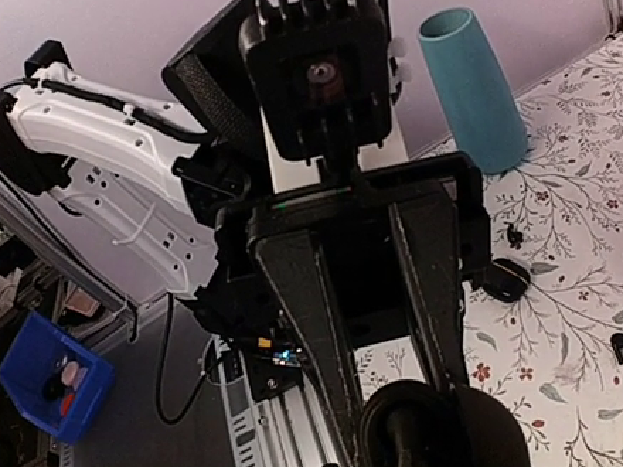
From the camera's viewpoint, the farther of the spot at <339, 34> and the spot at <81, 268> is the spot at <81, 268>.
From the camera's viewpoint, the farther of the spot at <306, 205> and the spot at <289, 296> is the spot at <306, 205>.
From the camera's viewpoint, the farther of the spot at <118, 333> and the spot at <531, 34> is the spot at <118, 333>.
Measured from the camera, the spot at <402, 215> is 15.1 centimeters away.
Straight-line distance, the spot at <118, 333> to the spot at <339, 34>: 83.2 centimeters.
